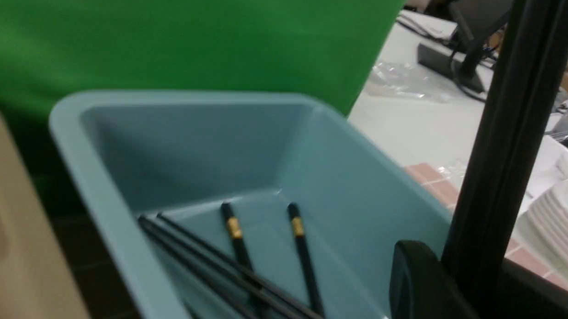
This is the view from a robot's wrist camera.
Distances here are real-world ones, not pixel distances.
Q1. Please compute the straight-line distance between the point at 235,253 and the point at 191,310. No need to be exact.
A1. approx. 6 cm

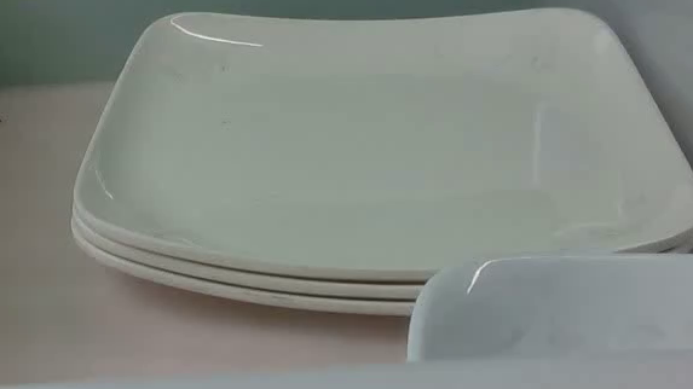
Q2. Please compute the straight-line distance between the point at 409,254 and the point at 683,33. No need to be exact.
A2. approx. 16 cm

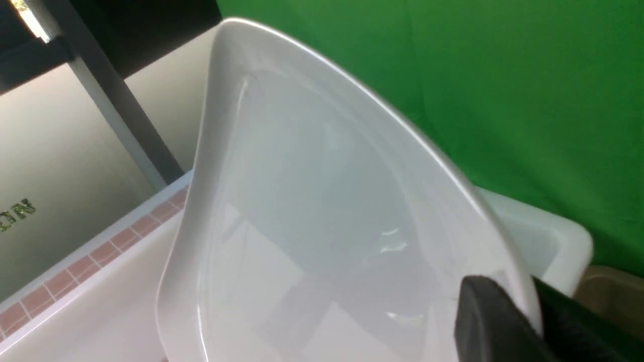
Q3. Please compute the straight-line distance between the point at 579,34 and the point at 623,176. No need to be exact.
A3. approx. 11 cm

